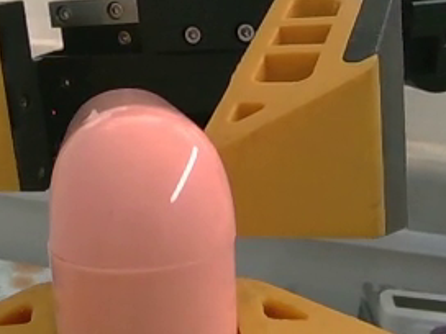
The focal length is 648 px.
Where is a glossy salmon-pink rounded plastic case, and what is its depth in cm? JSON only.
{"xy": [145, 293], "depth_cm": 6.4}
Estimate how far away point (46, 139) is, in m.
0.217
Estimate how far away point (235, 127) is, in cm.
10.8
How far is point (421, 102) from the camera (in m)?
0.787
